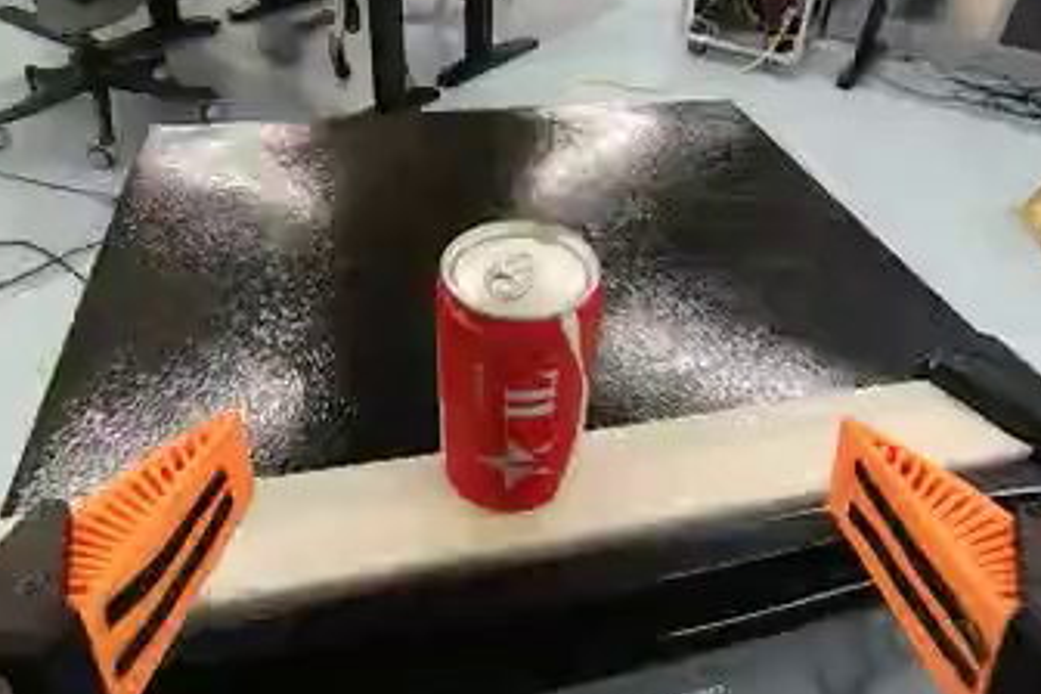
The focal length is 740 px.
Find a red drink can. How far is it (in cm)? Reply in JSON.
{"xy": [522, 373], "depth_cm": 24.5}
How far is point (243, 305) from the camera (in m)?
0.383
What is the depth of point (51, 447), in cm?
30.5
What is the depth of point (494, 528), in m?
0.284
